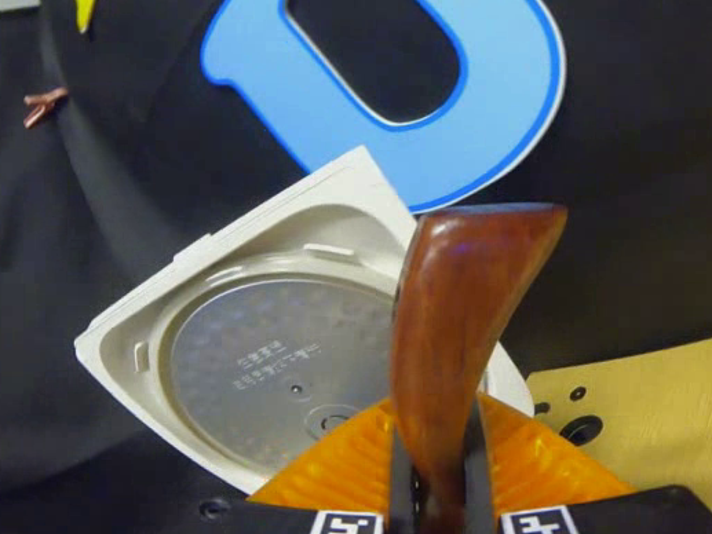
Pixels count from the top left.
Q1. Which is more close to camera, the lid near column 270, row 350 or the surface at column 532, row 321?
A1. Going with the lid near column 270, row 350.

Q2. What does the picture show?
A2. A gripper with orange fingers holds a glossy reddish-brown handle above a black cloth, with a white-framed lid-like part with a round metal plate, a blue curved shape and a golden panel around it.

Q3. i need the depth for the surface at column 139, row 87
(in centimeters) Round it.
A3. It's 50 centimetres away.

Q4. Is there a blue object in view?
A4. Yes, there is.

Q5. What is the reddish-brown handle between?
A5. The gripper's orange fingers

